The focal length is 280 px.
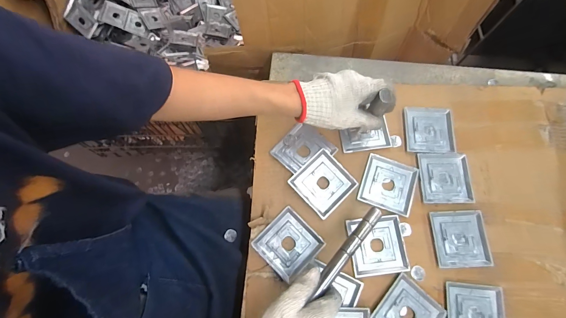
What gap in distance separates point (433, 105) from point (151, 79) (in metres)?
0.490

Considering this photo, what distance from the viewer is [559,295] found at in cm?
44.8

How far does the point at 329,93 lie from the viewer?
40.4 centimetres

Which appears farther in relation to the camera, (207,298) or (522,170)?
(522,170)

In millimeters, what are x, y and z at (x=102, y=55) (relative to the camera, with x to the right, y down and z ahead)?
(-178, -103, 274)

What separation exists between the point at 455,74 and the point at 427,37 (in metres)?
0.180

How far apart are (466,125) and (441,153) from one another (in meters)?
0.078

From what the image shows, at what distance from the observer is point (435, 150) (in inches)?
20.04

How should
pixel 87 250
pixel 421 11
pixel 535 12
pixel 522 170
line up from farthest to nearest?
pixel 535 12
pixel 421 11
pixel 522 170
pixel 87 250

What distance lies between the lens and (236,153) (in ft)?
3.651

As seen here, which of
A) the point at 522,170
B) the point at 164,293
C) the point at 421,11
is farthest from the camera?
the point at 421,11

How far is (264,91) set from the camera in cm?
39.8

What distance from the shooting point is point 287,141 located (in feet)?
1.676

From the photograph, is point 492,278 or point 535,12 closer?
point 492,278

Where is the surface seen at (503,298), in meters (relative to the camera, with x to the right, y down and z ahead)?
(0.354, 0.224, 0.444)

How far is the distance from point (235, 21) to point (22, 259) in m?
1.091

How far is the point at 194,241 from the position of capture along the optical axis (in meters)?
0.482

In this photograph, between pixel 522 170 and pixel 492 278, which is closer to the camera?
pixel 492 278

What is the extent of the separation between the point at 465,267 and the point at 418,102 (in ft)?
0.987

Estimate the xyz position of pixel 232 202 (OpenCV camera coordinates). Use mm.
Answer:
(-97, 86, 539)

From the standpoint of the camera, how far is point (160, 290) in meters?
0.410

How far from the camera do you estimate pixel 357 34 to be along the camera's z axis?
2.192 ft

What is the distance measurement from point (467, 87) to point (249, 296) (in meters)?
0.560
